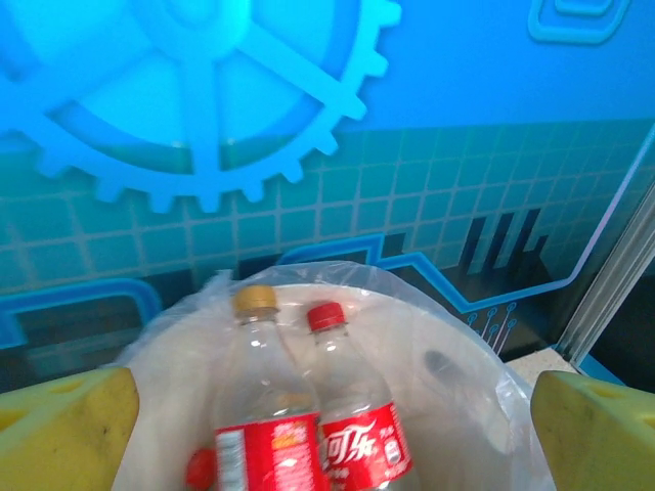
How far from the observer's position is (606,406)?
71 mm

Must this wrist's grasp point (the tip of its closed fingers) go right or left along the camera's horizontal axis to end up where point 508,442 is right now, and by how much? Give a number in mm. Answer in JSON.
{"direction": "right", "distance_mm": 111}

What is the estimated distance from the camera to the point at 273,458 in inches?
8.80

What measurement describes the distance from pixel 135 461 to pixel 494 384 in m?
0.236

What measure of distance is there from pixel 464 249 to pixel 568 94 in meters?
0.190

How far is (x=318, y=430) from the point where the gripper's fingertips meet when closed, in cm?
20.0

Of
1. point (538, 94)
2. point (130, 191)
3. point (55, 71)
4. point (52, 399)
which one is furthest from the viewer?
point (538, 94)

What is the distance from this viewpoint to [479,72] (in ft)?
1.126

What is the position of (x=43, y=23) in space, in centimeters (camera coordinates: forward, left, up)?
(21.7, 15.6, 12.2)

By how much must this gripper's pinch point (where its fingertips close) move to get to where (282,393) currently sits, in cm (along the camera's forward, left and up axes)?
(16.2, 3.0, -6.1)

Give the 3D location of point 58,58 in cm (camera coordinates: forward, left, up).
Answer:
(22.7, 15.5, 10.7)

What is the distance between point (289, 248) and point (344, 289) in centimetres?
7.6

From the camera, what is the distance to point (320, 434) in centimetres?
26.9

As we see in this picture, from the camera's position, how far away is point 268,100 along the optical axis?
288 mm

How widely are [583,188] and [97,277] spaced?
1.773ft

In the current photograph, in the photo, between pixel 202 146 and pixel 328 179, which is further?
pixel 328 179

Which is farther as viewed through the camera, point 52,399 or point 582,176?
point 582,176

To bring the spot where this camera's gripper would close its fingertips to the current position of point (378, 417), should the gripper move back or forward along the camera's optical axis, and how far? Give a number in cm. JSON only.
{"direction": "forward", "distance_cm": 17.8}

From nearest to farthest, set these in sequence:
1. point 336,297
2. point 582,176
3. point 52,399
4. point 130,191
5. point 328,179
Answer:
point 52,399
point 130,191
point 336,297
point 328,179
point 582,176

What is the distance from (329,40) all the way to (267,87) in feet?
0.180

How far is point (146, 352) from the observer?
9.93 inches

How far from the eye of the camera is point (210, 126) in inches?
11.08

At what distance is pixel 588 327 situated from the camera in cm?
67.3

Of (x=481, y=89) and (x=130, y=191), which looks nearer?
(x=130, y=191)

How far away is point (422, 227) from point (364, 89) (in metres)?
0.167

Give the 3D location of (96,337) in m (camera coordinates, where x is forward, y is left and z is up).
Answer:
(0.335, 0.196, -0.078)

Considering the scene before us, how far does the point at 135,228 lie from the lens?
29.9 cm
